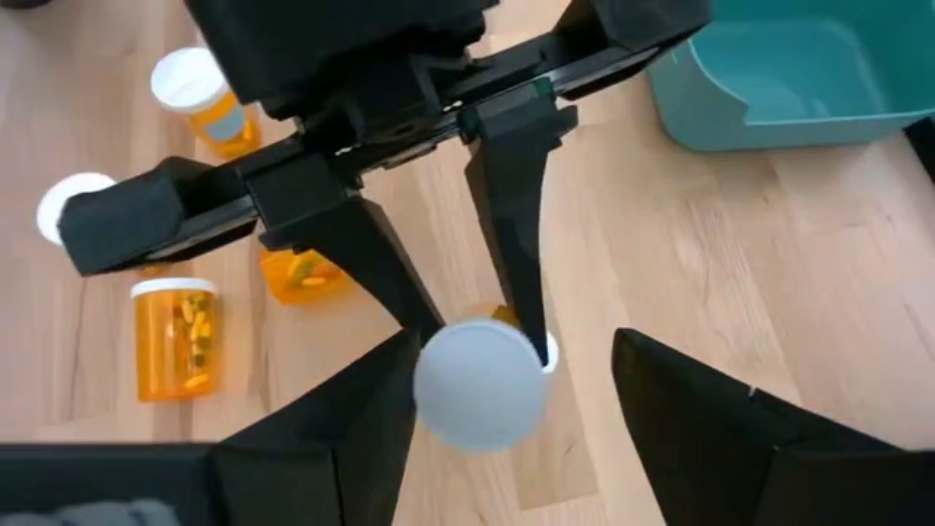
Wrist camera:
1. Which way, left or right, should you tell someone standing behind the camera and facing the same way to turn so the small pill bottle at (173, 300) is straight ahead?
Left
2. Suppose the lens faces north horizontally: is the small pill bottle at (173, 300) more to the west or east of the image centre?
West
